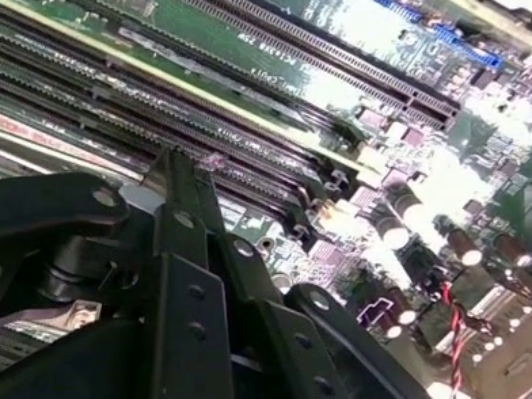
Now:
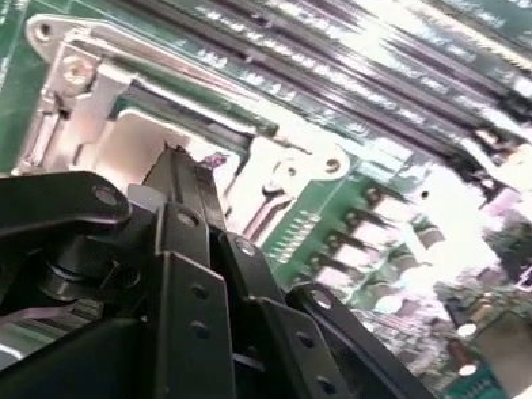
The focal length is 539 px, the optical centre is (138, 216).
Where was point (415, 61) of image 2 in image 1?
[234, 128]
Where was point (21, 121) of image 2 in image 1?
out of view
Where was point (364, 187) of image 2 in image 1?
hidden
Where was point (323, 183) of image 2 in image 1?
hidden
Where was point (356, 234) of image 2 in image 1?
hidden
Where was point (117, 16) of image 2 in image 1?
out of view
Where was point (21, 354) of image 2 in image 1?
out of view
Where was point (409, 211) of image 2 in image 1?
hidden
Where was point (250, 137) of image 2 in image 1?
hidden
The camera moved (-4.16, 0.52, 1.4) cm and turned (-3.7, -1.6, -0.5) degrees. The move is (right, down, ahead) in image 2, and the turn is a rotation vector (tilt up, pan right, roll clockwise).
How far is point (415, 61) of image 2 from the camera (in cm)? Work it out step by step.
In image 1: (234, 128)
Lens distortion: small
Corrected for the turn = (234, 128) rotated by (3.7, 1.6, 0.5) degrees = (252, 92)
Parallax in x = 252 − 415 = -163 px
Pixels from centre = 252 − 138 = 114 px
Depth = (focal length × move right − pixels from centre × move ahead) / parallax = (539 × (-4.16) − 114 × 1.4) / (-163) = (-2242.24 − 159.6) / (-163) = -2401.84 / (-163) = 14.7 cm
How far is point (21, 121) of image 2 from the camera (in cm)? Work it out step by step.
In image 1: out of view, so can't triangulate
Depth by eye ≈ 16.4 cm
